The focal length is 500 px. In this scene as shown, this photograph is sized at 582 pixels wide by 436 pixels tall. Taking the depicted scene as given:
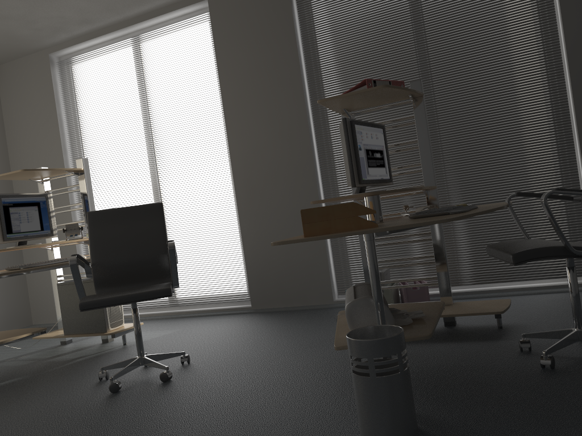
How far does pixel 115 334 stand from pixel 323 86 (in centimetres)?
266

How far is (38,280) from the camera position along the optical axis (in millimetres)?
5647

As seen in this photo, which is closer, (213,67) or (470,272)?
(470,272)

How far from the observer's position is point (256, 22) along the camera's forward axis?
4.49 m

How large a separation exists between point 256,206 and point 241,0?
1858mm

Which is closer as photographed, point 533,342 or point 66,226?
point 533,342

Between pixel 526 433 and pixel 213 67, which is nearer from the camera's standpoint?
pixel 526 433

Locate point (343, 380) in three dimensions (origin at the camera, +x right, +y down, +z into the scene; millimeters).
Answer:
(253, 791, 2449)

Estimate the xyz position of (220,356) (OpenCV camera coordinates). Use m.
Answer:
(-0.45, 0.89, 3.25)

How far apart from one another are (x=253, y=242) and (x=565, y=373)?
293cm

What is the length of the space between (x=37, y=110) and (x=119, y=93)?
1.00m

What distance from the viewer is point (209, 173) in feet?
16.3

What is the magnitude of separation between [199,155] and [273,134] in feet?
3.00

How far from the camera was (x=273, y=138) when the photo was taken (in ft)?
14.7

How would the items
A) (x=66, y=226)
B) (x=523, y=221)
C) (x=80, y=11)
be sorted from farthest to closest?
(x=80, y=11) → (x=66, y=226) → (x=523, y=221)

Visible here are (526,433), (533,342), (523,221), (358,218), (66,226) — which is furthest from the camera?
(66,226)

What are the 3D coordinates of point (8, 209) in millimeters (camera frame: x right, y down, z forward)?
(-2137, -62, 3817)

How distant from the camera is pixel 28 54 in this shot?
549 cm

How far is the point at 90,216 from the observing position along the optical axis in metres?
3.26

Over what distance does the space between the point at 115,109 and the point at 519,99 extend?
3.83m

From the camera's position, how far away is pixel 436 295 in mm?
4027

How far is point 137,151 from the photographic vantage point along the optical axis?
5.12 m

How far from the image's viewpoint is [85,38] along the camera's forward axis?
5.21 m
